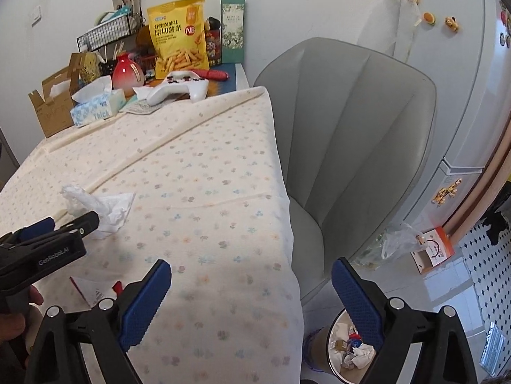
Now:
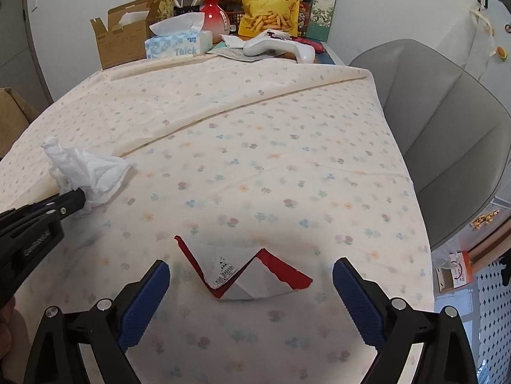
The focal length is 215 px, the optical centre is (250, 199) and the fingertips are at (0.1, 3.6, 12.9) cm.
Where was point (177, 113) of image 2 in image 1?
[86, 182]
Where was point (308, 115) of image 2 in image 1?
[178, 160]
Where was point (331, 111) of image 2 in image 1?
[202, 148]
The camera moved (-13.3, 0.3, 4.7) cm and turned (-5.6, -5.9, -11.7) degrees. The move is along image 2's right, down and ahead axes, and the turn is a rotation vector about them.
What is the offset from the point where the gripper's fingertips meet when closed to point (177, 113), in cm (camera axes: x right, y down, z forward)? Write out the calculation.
In image 1: (86, 182)
Lens distortion: too large to triangulate
Depth by eye ≈ 22.6 cm
Right of the camera ≈ -8.6 cm
Down from the camera ≈ -10.1 cm
Offset = (right, down, depth) − fingertips = (-8.6, -10.1, 22.6) − (0.1, 3.6, 12.9) = (-8.7, -13.7, 9.7) cm
Between the fingers? no
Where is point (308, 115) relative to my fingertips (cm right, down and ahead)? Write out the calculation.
In image 1: (178, 160)
Lens distortion: too large to triangulate
Depth by eye ≈ 25.3 cm
Right of the camera ≈ 7.5 cm
Down from the camera ≈ -10.8 cm
Offset = (right, down, depth) − fingertips = (7.5, -10.8, 25.3) − (0.1, 3.6, 12.9) = (7.4, -14.4, 12.4) cm
Between the fingers? no
